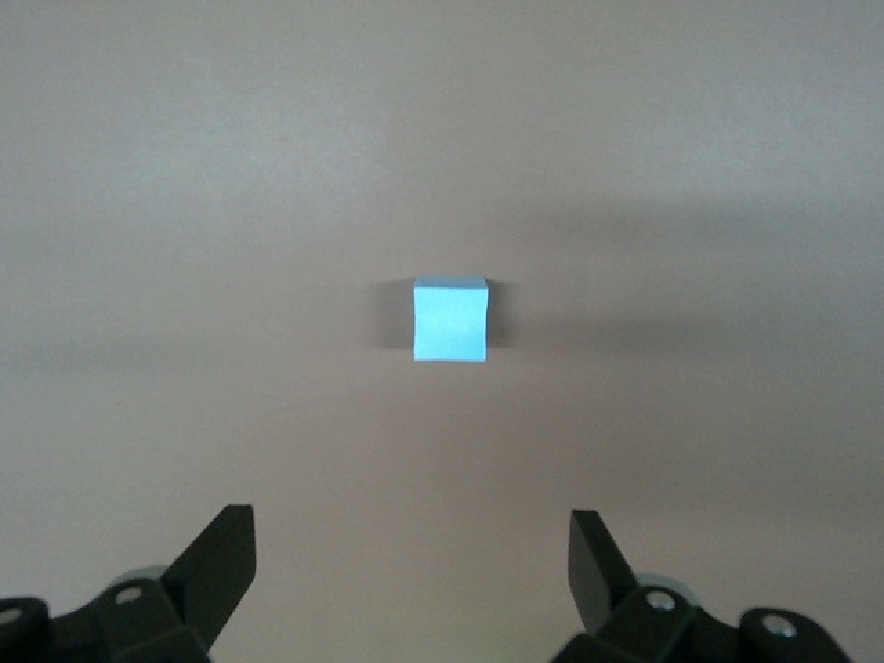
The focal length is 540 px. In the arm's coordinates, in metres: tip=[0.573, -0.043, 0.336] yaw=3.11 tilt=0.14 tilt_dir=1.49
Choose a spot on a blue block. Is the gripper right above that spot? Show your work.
Blue block: pixel (449, 304)
Spot straight below the gripper: (435, 336)
Offset right in the image ≈ 0.011 m
Offset up in the image ≈ 0.026 m
Image right, in the arm's axes = (cos(yaw), sin(yaw)) = (cos(3.11), sin(3.11)) = (-1.000, 0.032)
Image up, in the arm's axes = (-sin(yaw), cos(yaw)) = (-0.032, -1.000)
Move = offset right × image right + offset up × image up = 0.011 × (-1.000, 0.032) + 0.026 × (-0.032, -1.000) = (-0.012, -0.026) m
New position = tip + move = (0.573, -0.043) + (-0.012, -0.026) = (0.561, -0.069) m
Distance to move = √((-0.012)² + (-0.026)²) = 0.029 m
Lined up (within 0.02 m)? 0.029 ≥ 0.02, so no
